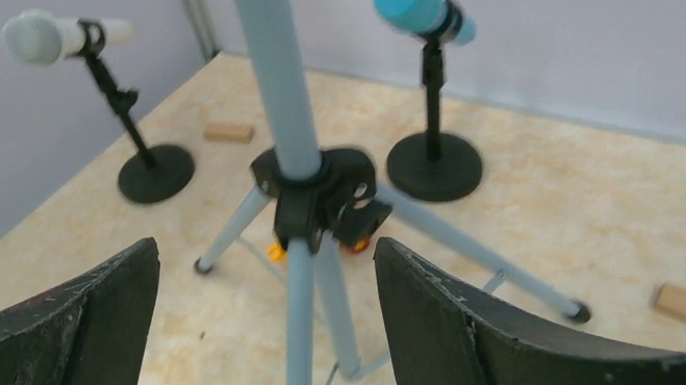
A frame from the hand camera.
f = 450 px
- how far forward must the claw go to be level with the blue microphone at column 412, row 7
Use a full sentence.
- To be level with the blue microphone at column 412, row 7, the gripper must still advance 9.1 in.
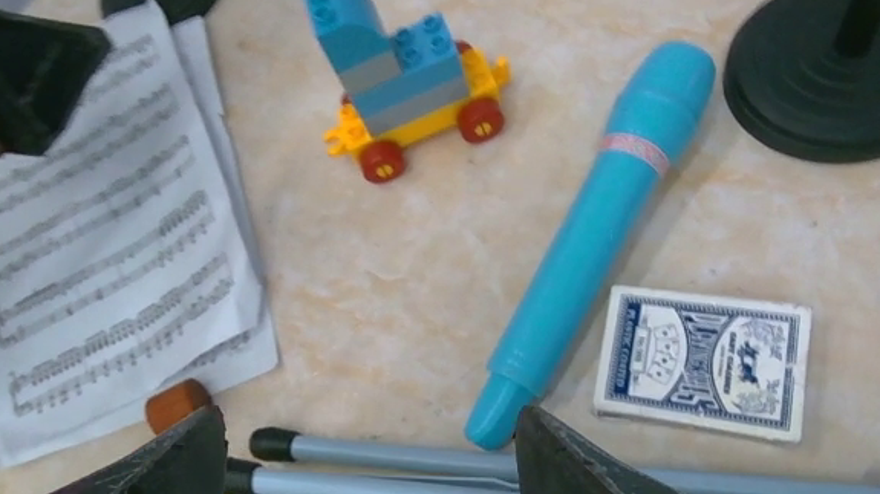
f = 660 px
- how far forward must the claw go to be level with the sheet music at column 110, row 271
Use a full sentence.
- To be level with the sheet music at column 110, row 271, the gripper must still advance 9.5 in.
